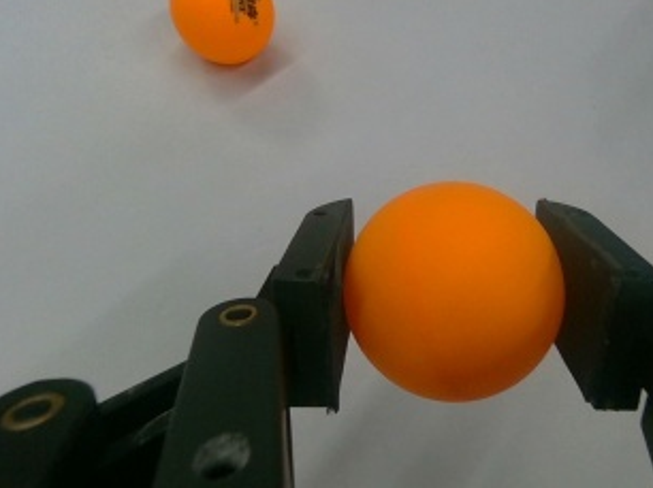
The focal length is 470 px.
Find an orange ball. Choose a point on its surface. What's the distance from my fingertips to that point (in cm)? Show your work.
Where the fingertips would meet: at (438, 240), depth ≈ 11.2 cm
Orange ball: at (455, 275), depth ≈ 7.8 cm
Forward = object depth - fingertip depth = 7.8 - 11.2 = -3.4 cm
Right of the fingertips ≈ 0.0 cm
Down from the fingertips ≈ 0.5 cm
Straight-line distance = √(forward² + right² + down²) = √((-3.4)² + 0.0² + 0.5²) = 3.4 cm
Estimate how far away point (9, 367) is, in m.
0.140
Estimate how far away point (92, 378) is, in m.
0.142
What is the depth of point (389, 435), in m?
0.148
